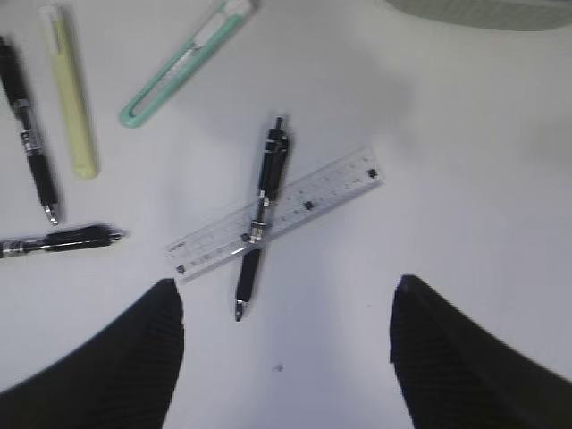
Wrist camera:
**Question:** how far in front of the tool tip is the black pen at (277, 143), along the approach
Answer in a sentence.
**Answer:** Depth-wise, along the approach, the black pen at (277, 143) lies in front of the fingers by 19.1 centimeters.

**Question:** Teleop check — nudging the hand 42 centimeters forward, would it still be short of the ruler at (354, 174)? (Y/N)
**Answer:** N.

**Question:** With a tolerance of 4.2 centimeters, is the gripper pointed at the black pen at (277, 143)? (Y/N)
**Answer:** Y.

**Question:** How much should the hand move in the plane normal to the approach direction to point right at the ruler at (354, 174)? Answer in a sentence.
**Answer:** Aligning the claw with the ruler at (354, 174) in the gripper's own frame takes 5.2 centimeters right and 3.8 centimeters down.

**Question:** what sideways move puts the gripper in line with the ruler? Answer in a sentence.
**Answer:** Measured sideways from the fingers, the position of the ruler is 5.2 centimeters right.

